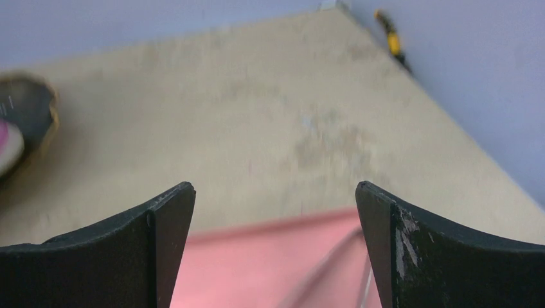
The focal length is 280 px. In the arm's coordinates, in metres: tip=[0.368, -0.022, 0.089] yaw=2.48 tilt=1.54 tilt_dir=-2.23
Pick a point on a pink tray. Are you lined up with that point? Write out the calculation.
Pink tray: at (270, 264)
Going straight down, the gripper lands at: (280, 246)
Offset right in the image ≈ -0.008 m
Offset up in the image ≈ -0.014 m
Image right, in the arm's axes = (cos(yaw), sin(yaw)) = (cos(2.48), sin(2.48)) = (-0.789, 0.614)
Image up, in the arm's axes = (-sin(yaw), cos(yaw)) = (-0.614, -0.789)
Move = offset right × image right + offset up × image up = -0.008 × (-0.789, 0.614) + (-0.014) × (-0.614, -0.789) = (0.015, 0.006) m
Goal = tip + move = (0.368, -0.022) + (0.015, 0.006) = (0.383, -0.016) m
Distance to move = √(0.015² + 0.006²) = 0.016 m
Lined up (within 0.02 m)? 0.016 < 0.02, so yes
